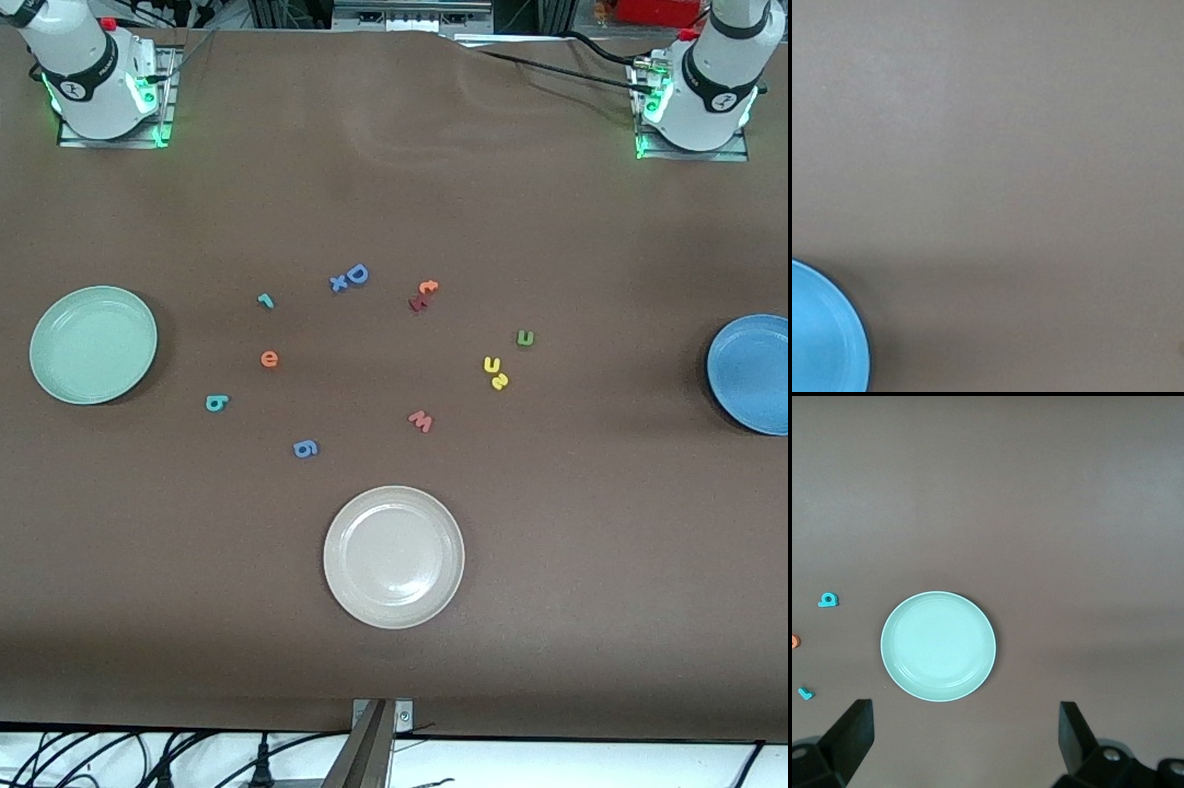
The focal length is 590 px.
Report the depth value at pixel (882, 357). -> 532 millimetres
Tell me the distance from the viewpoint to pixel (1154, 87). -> 565 millimetres
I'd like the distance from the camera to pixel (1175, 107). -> 571 millimetres
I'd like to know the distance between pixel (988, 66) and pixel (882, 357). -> 280 millimetres
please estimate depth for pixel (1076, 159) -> 555 millimetres
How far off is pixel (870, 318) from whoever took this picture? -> 527 millimetres
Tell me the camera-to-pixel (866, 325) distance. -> 527 millimetres
